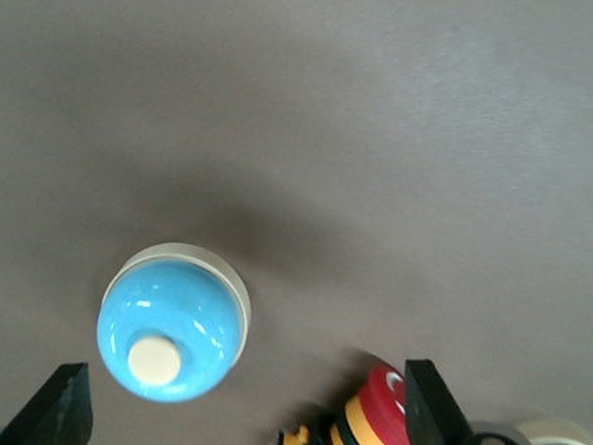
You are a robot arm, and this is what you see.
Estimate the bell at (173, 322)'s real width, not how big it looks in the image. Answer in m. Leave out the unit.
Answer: 0.060
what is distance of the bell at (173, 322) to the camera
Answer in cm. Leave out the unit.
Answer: 20.2
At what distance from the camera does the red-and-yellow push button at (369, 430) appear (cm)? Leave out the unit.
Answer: 21.5
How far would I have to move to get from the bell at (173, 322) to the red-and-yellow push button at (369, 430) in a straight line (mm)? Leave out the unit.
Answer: 91
